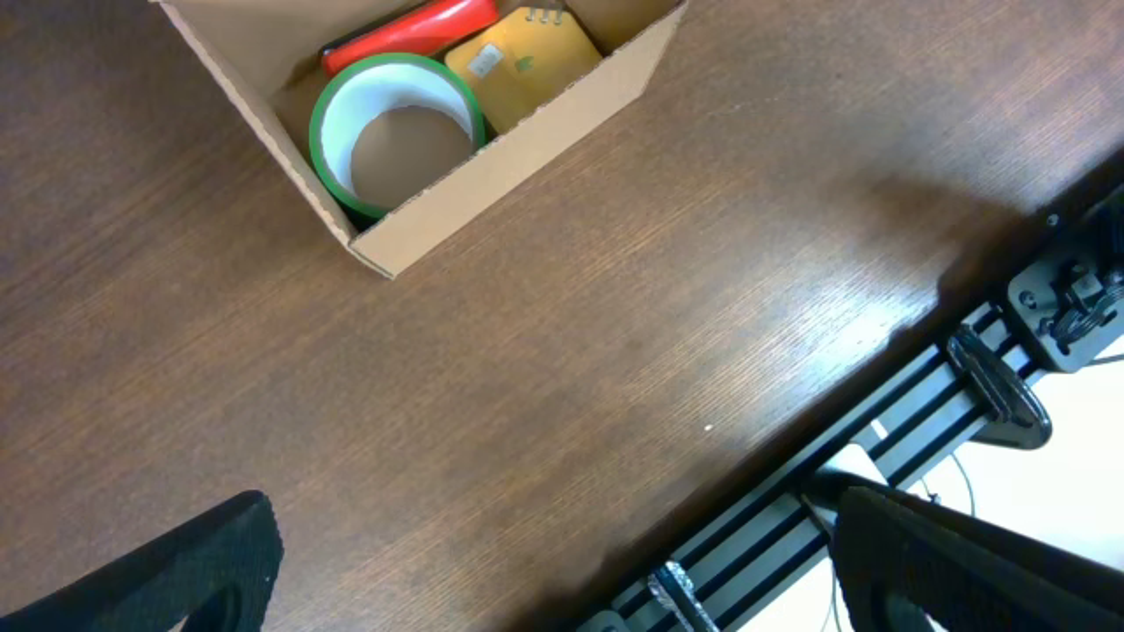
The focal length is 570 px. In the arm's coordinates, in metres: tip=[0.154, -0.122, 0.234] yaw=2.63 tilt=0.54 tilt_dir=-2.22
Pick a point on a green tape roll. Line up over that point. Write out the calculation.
Green tape roll: pixel (396, 79)
Spot straight below the gripper: (526, 403)
Error right in the picture ≈ -0.075 m
Error up in the picture ≈ 0.178 m
Picture right, in the arm's axes = (cos(yaw), sin(yaw)) = (cos(2.63), sin(2.63)) = (-0.872, 0.490)
Picture up, in the arm's axes = (-sin(yaw), cos(yaw)) = (-0.490, -0.872)
Move = error right * picture right + error up * picture up = -0.075 * (-0.872, 0.490) + 0.178 * (-0.490, -0.872) = (-0.022, -0.192) m
Target = tip + move = (0.154, -0.122) + (-0.022, -0.192) = (0.132, -0.314) m
Length of the move = sqrt((-0.022)^2 + (-0.192)^2) = 0.193 m
Lined up already (within 0.02 m)? 0.193 >= 0.02, so no
